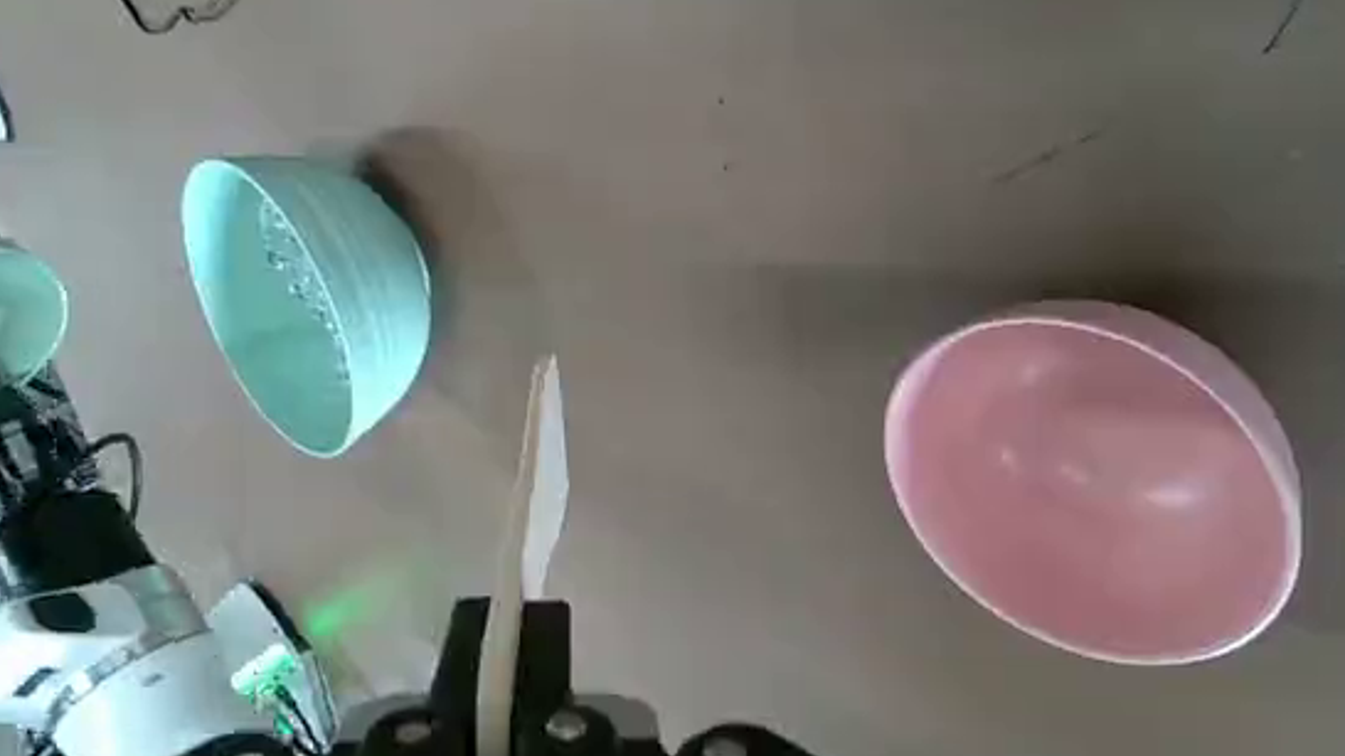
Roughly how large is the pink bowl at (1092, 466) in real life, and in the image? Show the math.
Physical size ≈ 11.8 cm
Opposite edges: (892, 483), (1296, 483)
Size in the image = 1296 − 892 = 404 px
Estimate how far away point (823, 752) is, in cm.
51.3
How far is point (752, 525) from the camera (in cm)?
48.6
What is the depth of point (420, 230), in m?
0.609
